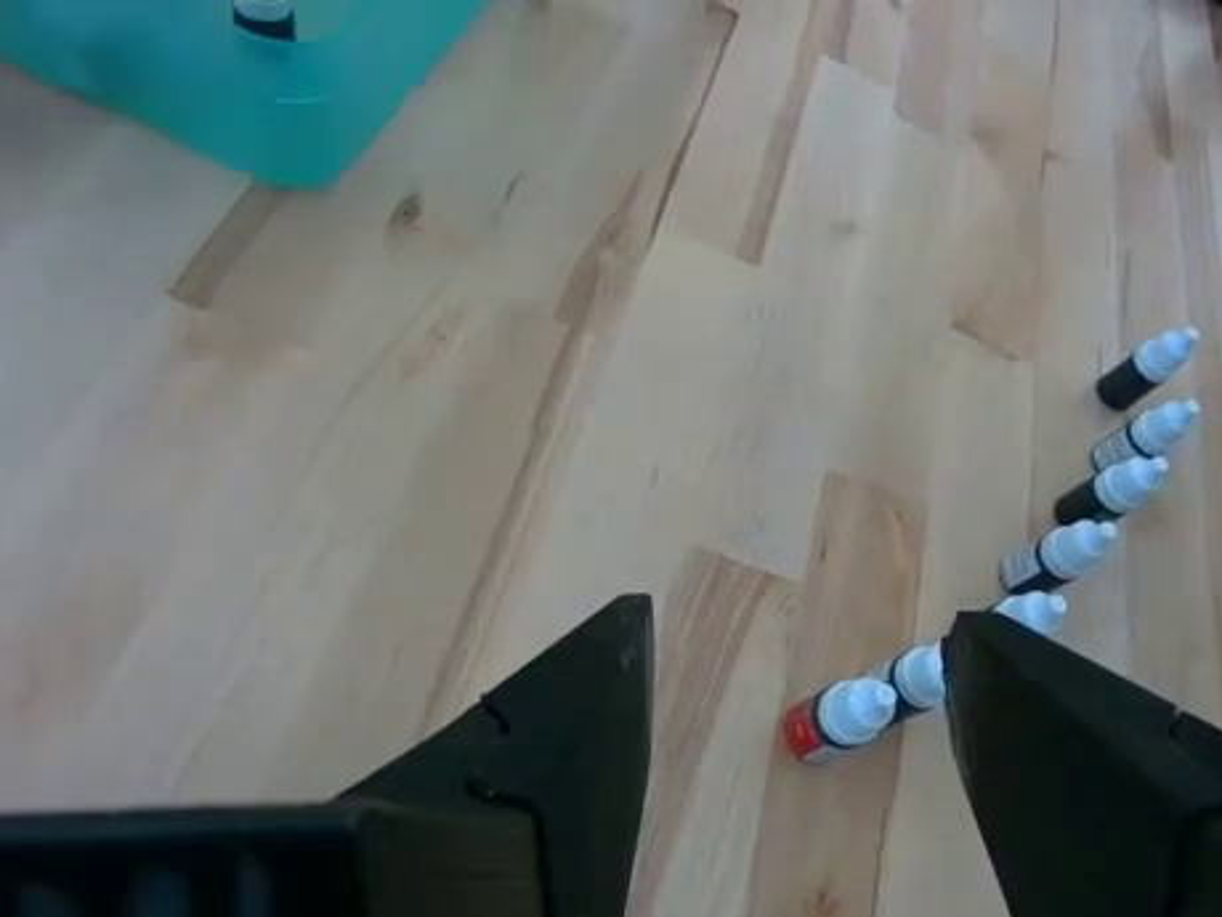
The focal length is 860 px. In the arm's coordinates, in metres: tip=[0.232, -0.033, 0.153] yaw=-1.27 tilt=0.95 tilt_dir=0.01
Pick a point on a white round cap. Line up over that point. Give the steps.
White round cap: at (856, 708)
Where the gripper would land: (563, 833)
Offset right in the picture ≈ 0.070 m
Offset up in the picture ≈ 0.031 m
Picture right, in the arm's axes = (cos(yaw), sin(yaw)) = (cos(-1.27), sin(-1.27)) = (0.296, -0.955)
Picture up, in the arm's axes = (-sin(yaw), cos(yaw)) = (0.955, 0.296)
Move = offset right × picture right + offset up × picture up = 0.070 × (0.296, -0.955) + 0.031 × (0.955, 0.296) = (0.050, -0.058) m
New position = tip + move = (0.232, -0.033) + (0.050, -0.058) = (0.282, -0.091) m
Distance to move = √(0.050² + (-0.058)²) = 0.077 m
Lined up before moving (within 0.02 m)? 0.077 ≥ 0.02, so no
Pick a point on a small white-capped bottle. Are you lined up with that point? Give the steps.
Small white-capped bottle: at (1162, 354)
Where the gripper would land: (563, 833)
Offset right in the picture ≈ 0.222 m
Offset up in the picture ≈ 0.193 m
Picture right, in the arm's axes = (cos(yaw), sin(yaw)) = (cos(-1.27), sin(-1.27)) = (0.296, -0.955)
Picture up, in the arm's axes = (-sin(yaw), cos(yaw)) = (0.955, 0.296)
Move = offset right × picture right + offset up × picture up = 0.222 × (0.296, -0.955) + 0.193 × (0.955, 0.296) = (0.250, -0.155) m
New position = tip + move = (0.232, -0.033) + (0.250, -0.155) = (0.482, -0.188) m
Distance to move = √(0.250² + (-0.155)²) = 0.294 m
Lined up (within 0.02 m)? 0.294 ≥ 0.02, so no
